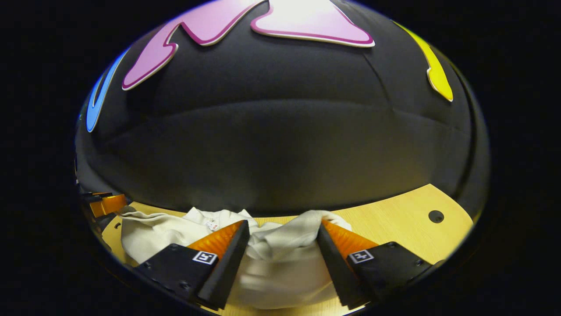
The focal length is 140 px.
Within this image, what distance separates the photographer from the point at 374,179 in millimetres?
213

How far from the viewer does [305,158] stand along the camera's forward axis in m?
0.182

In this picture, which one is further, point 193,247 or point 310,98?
point 310,98

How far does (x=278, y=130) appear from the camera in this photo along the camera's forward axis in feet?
0.517

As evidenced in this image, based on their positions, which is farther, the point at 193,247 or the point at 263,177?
the point at 263,177

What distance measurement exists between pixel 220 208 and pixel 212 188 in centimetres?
6.6

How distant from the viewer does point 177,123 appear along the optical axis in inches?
5.54

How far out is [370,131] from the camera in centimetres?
16.0

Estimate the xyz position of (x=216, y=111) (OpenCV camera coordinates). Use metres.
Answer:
(-0.074, -0.065, 0.138)

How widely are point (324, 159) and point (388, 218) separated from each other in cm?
22.1

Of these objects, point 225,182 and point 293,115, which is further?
point 225,182

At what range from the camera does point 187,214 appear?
261 millimetres

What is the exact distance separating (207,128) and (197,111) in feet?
0.095

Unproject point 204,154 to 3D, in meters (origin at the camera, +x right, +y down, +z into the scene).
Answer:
(-0.105, -0.012, 0.173)

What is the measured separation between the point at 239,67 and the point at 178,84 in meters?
0.082

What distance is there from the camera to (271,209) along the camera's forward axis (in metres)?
0.250

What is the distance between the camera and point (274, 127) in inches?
6.12

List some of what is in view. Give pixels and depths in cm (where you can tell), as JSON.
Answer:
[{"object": "small tag", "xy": [212, 225], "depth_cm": 24.2}, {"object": "bunched garment", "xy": [276, 259]}]
